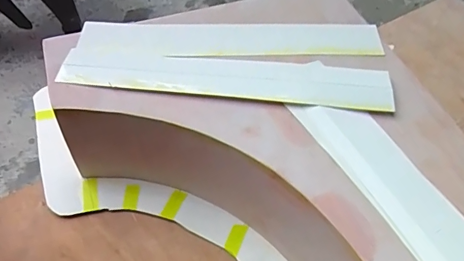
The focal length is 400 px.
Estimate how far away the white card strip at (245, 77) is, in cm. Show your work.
Endpoints: (63, 60), (393, 90)
Physical size ≈ 35.8 cm
Size in pixels = √((393 − 63)² + (90 − 60)²) = 331 px
Distance from the camera = focal length × physical size / size in pixels = 400 × 35.8 / 331 = 43.3 cm
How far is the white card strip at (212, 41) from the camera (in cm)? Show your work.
Endpoints: (80, 39), (381, 42)
Physical size ≈ 36.2 cm
Size in pixels = √((381 − 80)² + (42 − 39)²) = 301 px
Distance from the camera = focal length × physical size / size in pixels = 400 × 36.2 / 301 = 48.1 cm
